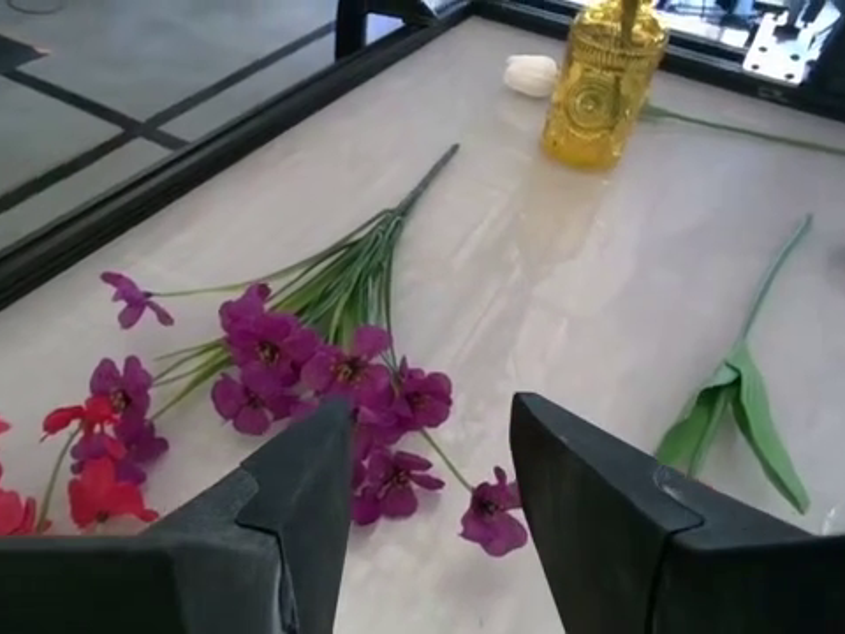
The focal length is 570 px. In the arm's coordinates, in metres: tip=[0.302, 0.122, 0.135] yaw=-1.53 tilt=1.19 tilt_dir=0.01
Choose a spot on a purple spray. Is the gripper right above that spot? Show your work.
Purple spray: pixel (323, 367)
Where the gripper would land: below the picture
Gap right in the picture ≈ -0.027 m
Gap up in the picture ≈ 0.084 m
Picture right, in the arm's axes = (cos(yaw), sin(yaw)) = (cos(-1.53), sin(-1.53)) = (0.041, -0.999)
Picture up, in the arm's axes = (-sin(yaw), cos(yaw)) = (0.999, 0.041)
Move = gap right × picture right + gap up × picture up = -0.027 × (0.041, -0.999) + 0.084 × (0.999, 0.041) = (0.083, 0.030) m
Target = tip + move = (0.302, 0.122) + (0.083, 0.030) = (0.385, 0.152) m
Distance to move = √(0.083² + 0.030²) = 0.088 m
Lined up (within 0.02 m)? 0.088 ≥ 0.02, so no
